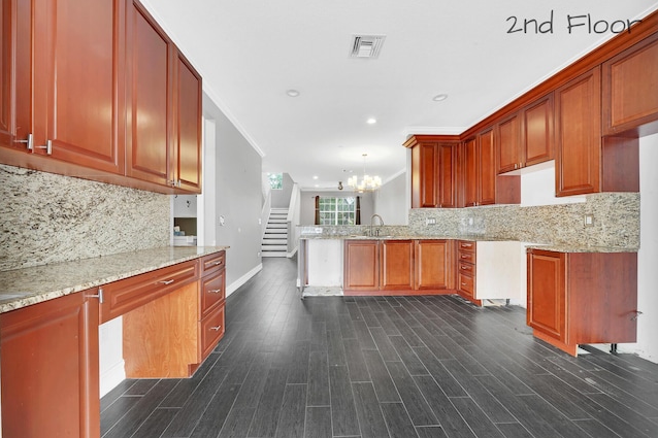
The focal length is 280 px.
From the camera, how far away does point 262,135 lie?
533 centimetres

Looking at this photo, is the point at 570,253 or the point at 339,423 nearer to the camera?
the point at 339,423

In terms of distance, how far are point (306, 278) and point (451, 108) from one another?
3396mm

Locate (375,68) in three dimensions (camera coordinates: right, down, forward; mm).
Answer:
(496, -1600, 2961)

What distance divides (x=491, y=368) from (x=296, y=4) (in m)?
3.17

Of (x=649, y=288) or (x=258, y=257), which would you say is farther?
(x=258, y=257)

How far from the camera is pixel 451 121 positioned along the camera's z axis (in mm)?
4485

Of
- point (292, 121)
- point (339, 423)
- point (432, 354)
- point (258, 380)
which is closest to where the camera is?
point (339, 423)

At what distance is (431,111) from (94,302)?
4329 mm

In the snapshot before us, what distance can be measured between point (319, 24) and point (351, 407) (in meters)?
2.84

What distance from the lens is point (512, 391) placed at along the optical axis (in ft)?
6.20

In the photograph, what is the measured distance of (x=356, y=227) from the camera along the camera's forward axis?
491cm

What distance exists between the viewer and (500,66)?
9.53 ft

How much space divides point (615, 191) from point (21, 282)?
3914 millimetres

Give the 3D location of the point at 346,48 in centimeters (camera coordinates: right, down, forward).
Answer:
(16, -161, 263)

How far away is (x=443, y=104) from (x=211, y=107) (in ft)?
10.2

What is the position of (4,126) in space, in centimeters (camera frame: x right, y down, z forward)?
(-118, -34, 101)

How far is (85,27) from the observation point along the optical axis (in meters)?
1.36

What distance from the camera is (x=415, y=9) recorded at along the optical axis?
213 centimetres

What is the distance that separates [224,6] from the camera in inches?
83.7

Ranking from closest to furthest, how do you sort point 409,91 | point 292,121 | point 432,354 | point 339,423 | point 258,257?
1. point 339,423
2. point 432,354
3. point 409,91
4. point 292,121
5. point 258,257

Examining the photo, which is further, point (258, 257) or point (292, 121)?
point (258, 257)

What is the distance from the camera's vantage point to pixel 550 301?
254cm
